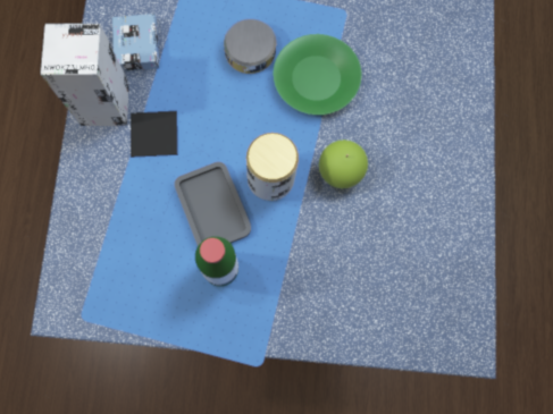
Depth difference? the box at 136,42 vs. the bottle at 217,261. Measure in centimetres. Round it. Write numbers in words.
Twenty-two centimetres.
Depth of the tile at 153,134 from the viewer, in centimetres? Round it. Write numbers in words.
Ninety-four centimetres.
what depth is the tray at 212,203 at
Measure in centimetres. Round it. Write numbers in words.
Ninety-two centimetres.
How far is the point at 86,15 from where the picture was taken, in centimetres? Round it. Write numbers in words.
Ninety-nine centimetres.
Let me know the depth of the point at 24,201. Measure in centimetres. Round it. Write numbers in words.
One hundred seventy-five centimetres.
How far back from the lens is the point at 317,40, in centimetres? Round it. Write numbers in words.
Ninety-eight centimetres.
